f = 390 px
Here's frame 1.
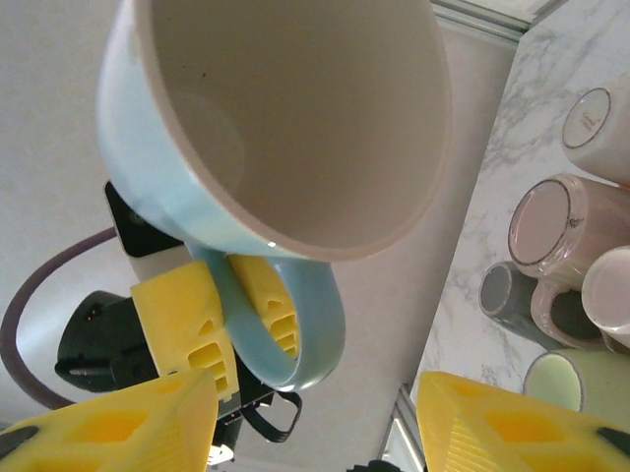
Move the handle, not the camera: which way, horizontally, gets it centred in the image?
left
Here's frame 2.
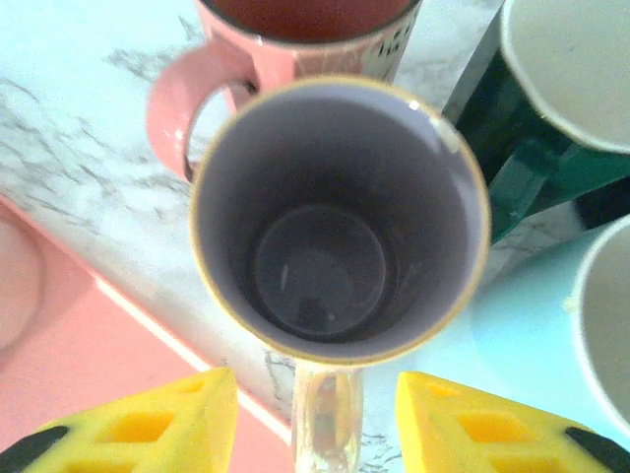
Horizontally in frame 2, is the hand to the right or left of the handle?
right
